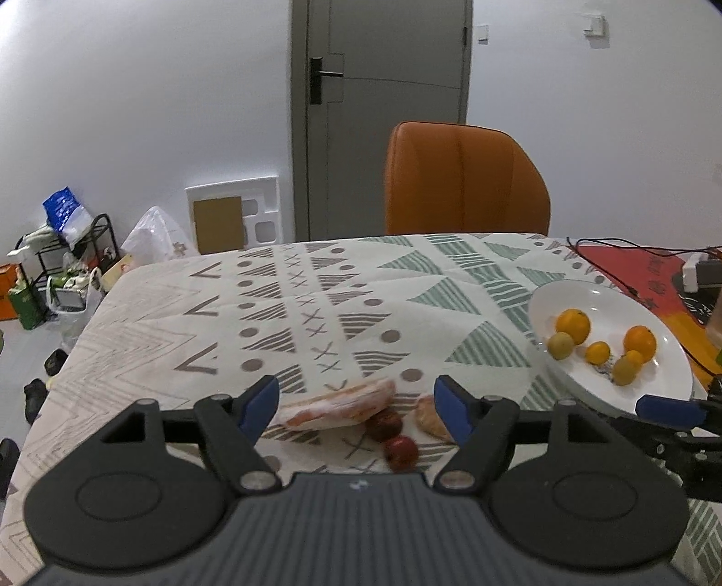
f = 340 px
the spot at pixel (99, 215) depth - 134.4 cm
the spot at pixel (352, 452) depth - 21.2 cm
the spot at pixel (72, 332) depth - 113.9 cm
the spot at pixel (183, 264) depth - 42.1 cm
